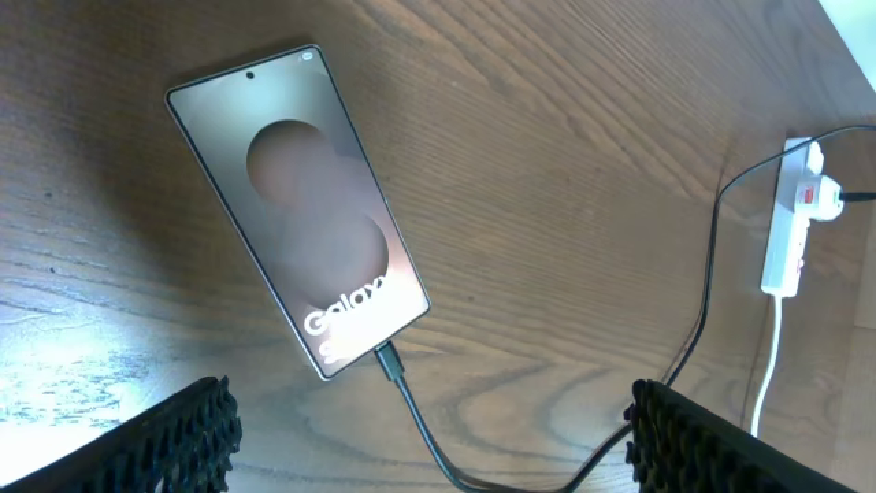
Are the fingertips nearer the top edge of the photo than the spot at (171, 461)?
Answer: Yep
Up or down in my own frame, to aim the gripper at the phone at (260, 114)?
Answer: Up
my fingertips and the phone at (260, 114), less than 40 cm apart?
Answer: Yep
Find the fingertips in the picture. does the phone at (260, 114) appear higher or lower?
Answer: Higher
